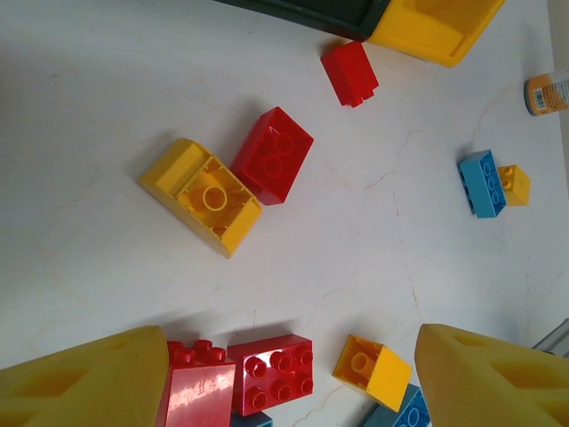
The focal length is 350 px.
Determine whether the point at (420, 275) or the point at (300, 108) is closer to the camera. the point at (300, 108)
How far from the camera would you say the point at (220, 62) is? 20.9 centimetres
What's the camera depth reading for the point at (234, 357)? 19.1 centimetres
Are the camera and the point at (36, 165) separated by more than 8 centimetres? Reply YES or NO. YES
